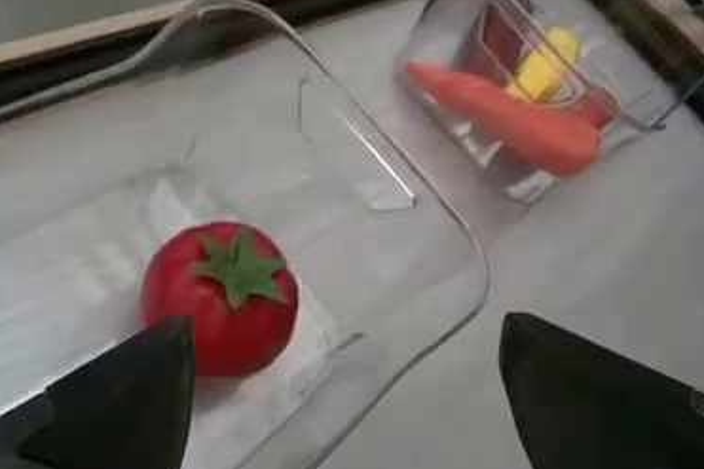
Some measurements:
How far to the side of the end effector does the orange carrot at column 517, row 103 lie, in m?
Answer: 0.142 m to the right
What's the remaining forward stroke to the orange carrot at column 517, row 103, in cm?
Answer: 32.9 cm
